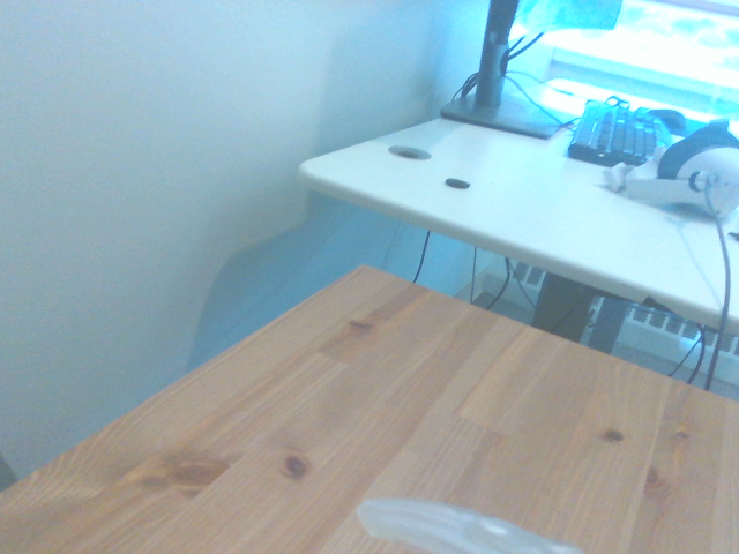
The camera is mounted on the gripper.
Can you see the white desk?
Answer: yes
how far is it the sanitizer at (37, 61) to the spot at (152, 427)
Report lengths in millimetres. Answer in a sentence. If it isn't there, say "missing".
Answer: missing
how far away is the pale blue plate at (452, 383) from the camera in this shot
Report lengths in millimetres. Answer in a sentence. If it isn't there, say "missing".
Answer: missing
Camera-to-spot at (398, 64) range? Report lengths in millimetres. Tell me briefly.
Answer: Estimated at 1320 millimetres.
